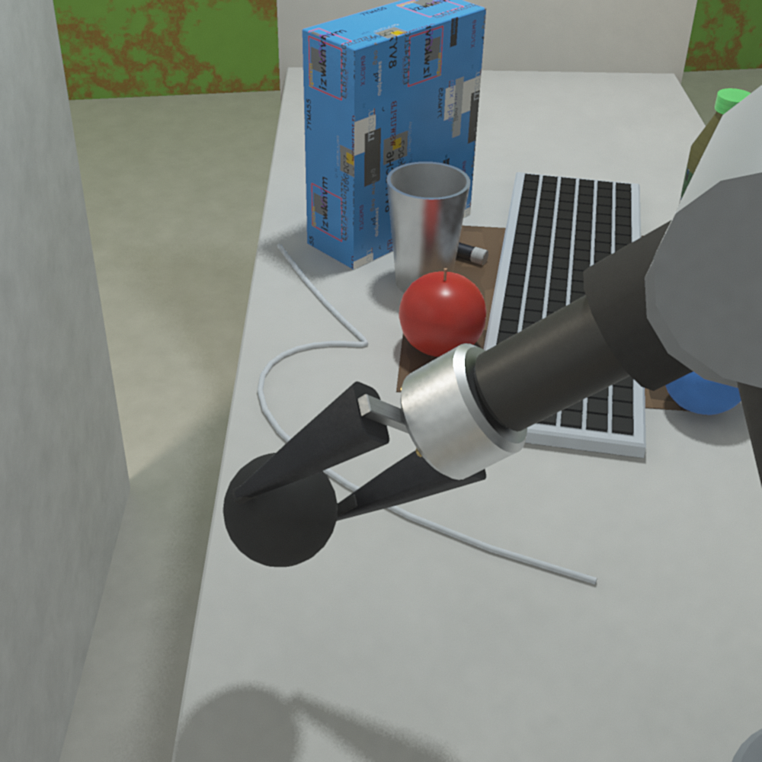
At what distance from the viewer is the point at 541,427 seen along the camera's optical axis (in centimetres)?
80.9

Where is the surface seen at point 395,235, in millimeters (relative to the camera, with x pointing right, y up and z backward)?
(12, 128, -949)

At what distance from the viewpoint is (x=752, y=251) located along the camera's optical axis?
1.158 feet

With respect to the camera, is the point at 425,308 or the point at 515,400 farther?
the point at 425,308

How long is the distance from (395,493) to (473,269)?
46.6cm

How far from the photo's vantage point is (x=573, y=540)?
73.5 centimetres

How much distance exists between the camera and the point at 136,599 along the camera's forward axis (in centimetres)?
168.5

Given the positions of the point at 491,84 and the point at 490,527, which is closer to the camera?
the point at 490,527

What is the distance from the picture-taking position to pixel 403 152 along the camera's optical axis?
0.987 m

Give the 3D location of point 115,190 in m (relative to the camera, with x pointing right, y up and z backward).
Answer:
(-0.680, 0.487, -2.778)

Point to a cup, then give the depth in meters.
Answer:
[425,218], 0.917 meters

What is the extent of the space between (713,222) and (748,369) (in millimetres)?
57

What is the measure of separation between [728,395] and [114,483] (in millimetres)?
1191

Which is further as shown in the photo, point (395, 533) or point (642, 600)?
point (395, 533)

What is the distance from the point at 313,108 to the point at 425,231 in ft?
0.499

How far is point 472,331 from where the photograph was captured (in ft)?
2.853

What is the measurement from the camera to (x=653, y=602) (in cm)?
69.2

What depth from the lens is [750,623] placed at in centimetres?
68.0
